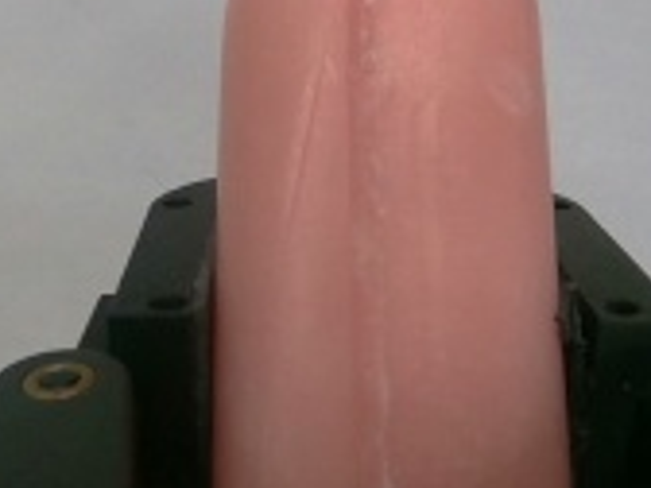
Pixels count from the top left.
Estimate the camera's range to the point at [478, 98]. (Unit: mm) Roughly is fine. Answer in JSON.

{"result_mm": 82}

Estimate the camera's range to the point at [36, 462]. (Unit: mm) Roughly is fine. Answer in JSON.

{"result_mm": 65}

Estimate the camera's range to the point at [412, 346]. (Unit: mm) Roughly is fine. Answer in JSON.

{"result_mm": 74}

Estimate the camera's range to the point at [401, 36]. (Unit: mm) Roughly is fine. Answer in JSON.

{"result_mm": 82}

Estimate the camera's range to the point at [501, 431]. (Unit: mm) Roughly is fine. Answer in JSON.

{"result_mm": 74}

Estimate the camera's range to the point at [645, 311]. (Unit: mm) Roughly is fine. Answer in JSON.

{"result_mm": 80}

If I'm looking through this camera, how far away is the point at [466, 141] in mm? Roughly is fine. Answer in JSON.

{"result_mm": 81}

